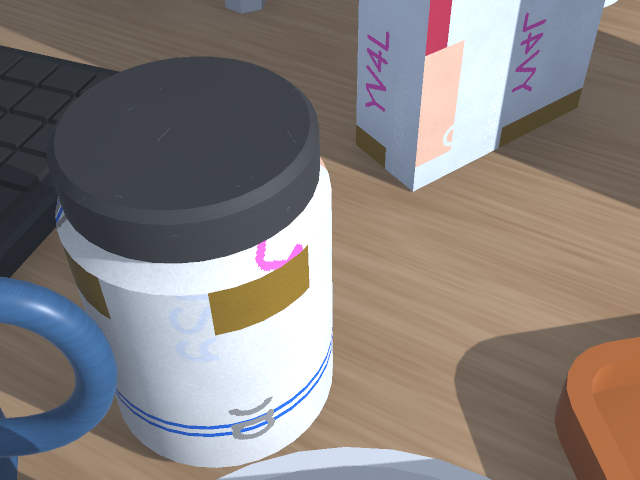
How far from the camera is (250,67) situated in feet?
0.619

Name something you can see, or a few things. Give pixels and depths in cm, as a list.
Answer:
- jar [202,252]: 15.9 cm

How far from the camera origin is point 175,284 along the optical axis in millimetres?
164

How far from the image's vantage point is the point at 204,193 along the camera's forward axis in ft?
0.513

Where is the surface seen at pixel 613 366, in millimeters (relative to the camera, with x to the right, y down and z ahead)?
(84, 36, 225)

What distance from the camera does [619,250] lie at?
0.278 m

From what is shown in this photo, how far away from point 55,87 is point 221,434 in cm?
18.9

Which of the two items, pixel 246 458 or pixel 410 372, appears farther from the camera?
pixel 410 372

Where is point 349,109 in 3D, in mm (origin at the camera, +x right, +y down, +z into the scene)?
(13, -57, 341)

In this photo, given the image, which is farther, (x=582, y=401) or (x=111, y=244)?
(x=582, y=401)

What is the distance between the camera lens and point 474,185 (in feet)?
0.999

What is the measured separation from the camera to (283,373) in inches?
7.68

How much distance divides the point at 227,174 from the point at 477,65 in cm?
14.9

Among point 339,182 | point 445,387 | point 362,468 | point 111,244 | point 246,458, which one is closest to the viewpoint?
point 362,468

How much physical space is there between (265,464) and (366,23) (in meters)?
0.199

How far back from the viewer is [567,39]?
303 millimetres

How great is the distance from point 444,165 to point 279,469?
0.206 metres

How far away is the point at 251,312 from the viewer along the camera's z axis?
0.568 ft
